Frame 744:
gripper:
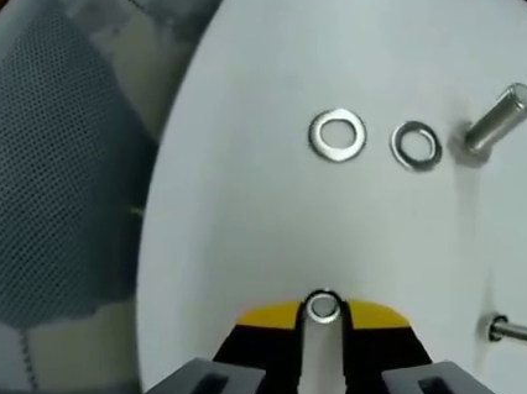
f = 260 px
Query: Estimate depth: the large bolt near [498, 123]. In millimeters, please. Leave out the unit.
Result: 91
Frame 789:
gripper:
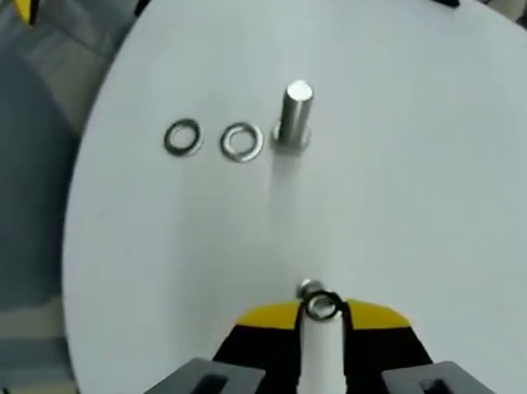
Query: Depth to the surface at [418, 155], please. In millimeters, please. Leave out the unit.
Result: 209
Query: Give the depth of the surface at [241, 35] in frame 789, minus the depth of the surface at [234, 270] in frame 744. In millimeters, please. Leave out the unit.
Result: 108
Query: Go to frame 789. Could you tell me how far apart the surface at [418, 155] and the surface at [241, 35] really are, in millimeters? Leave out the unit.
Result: 225
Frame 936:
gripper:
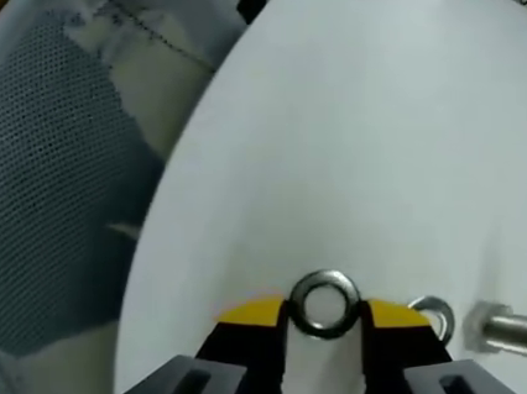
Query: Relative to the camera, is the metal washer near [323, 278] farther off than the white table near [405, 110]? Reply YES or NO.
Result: NO.
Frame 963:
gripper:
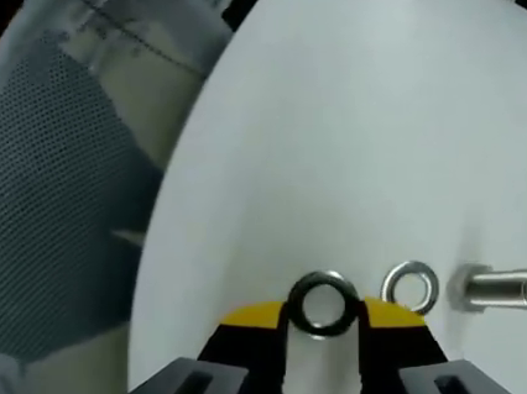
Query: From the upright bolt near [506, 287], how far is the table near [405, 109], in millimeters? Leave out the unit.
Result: 135
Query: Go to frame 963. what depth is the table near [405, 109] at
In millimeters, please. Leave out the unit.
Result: 157
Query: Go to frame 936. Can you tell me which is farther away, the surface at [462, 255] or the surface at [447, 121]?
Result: surface at [447, 121]
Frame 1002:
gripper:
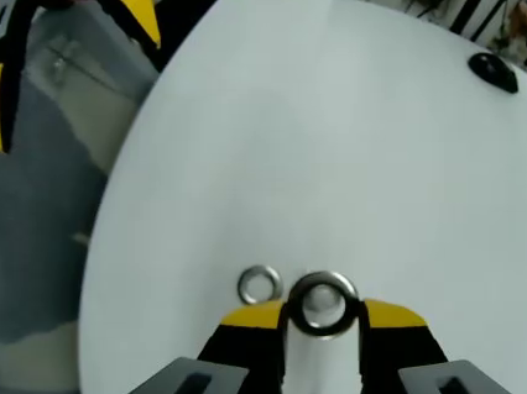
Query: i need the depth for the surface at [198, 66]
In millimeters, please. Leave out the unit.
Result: 274
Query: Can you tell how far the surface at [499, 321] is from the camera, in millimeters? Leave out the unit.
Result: 160
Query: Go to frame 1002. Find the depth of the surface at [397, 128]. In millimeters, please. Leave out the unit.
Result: 234
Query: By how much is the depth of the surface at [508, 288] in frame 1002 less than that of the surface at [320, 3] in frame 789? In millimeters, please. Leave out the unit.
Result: 99
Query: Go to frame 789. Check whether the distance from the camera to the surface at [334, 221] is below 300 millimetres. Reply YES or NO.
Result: YES.
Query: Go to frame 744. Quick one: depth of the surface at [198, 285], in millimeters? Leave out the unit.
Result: 143
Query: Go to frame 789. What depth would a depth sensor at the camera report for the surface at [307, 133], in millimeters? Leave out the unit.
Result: 199
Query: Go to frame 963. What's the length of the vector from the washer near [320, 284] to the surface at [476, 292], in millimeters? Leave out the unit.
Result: 85
